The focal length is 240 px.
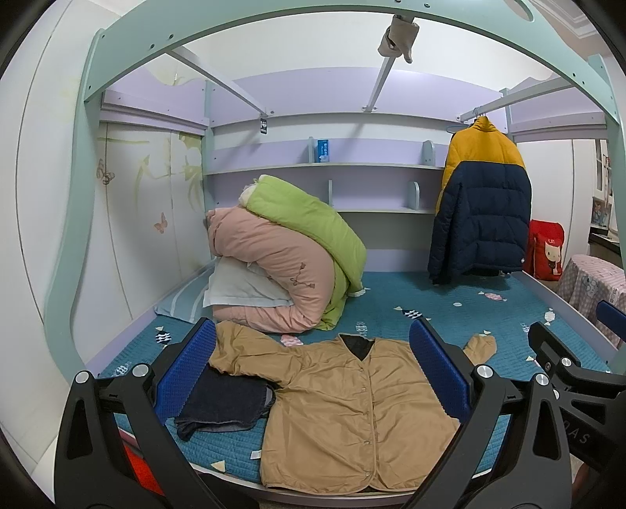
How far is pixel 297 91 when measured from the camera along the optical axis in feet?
3.62

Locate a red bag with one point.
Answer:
(546, 251)

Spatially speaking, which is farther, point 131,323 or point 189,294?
point 189,294

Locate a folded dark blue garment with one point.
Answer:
(227, 403)

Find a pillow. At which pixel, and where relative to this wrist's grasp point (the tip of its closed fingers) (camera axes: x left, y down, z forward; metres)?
[235, 290], offset (0.297, 0.098, 0.745)

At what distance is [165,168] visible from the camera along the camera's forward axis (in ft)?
3.17

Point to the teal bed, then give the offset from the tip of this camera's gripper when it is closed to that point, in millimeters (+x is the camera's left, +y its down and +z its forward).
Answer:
[411,313], offset (-425, 218, 831)

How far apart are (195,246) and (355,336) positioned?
1.01 meters

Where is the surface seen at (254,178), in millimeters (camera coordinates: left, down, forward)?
(342, -447, 1316)

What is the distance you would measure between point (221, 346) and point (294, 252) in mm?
404

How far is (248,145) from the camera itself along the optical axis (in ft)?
4.17

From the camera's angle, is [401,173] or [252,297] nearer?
[252,297]

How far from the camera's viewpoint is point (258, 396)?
0.52 meters

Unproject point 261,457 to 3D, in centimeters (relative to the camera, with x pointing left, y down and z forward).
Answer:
(11.2, 43.5, 37.2)

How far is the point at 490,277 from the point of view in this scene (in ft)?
3.89

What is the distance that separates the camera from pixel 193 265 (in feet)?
4.09

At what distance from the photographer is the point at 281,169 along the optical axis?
1.27m

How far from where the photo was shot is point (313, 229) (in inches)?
35.62

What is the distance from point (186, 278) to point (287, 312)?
2.256 feet

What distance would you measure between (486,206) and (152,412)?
123.9cm

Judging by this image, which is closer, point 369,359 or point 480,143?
point 369,359

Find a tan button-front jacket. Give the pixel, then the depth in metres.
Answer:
(344, 415), 0.494 metres
